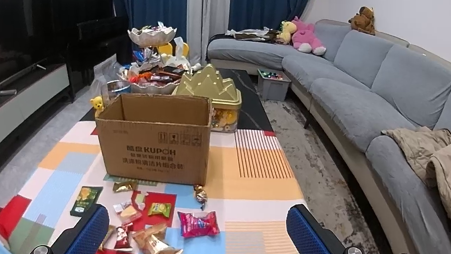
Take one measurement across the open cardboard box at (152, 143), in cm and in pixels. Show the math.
True size ≈ 20.5 cm
Opposite edges: (149, 181), (156, 94)
Apparent size = √((156 - 149)² + (181 - 94)²) = 87 px
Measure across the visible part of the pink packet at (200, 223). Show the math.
True size ≈ 6.4 cm
Opposite edges: (180, 225), (217, 222)
Apparent size = √((217 - 180)² + (225 - 222)²) = 37 px
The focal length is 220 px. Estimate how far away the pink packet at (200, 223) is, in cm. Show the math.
Distance = focal length × true size / apparent size = 220 × 6.4 / 37 = 38.1 cm
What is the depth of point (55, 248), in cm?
6.7
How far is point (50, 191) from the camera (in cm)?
42.0
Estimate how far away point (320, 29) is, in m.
2.097
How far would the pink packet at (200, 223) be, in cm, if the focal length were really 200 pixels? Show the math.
Distance = focal length × true size / apparent size = 200 × 6.4 / 37 = 34.6 cm
